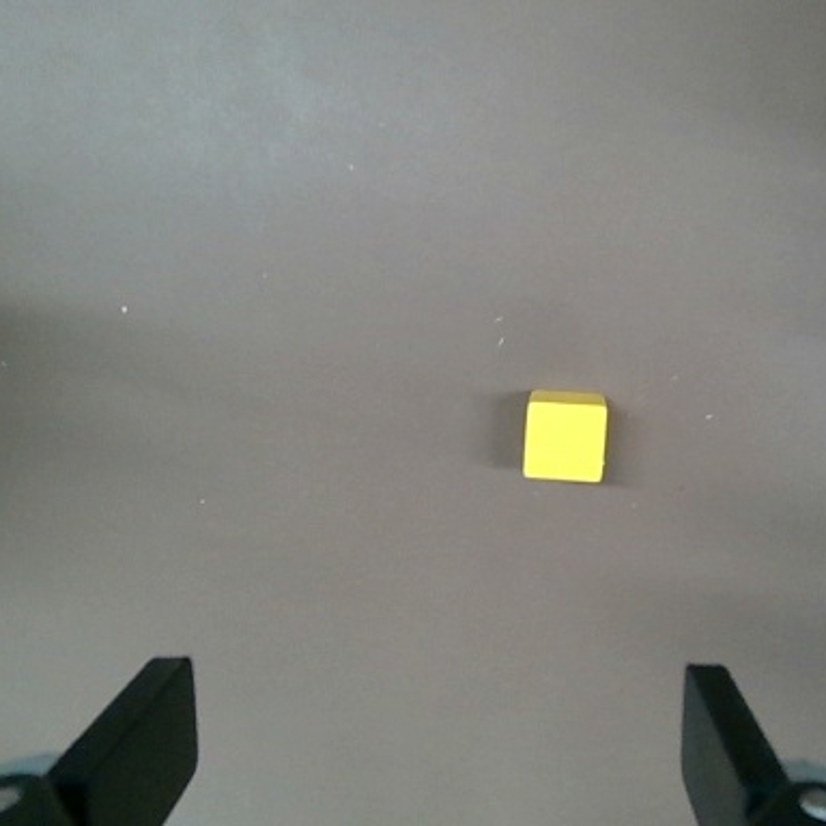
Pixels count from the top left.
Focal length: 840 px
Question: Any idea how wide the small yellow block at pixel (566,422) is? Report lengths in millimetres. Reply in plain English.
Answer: The width of the small yellow block at pixel (566,422) is 50 mm.

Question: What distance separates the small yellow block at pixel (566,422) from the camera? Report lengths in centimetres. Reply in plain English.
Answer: The range from the camera to the small yellow block at pixel (566,422) is 52 cm.

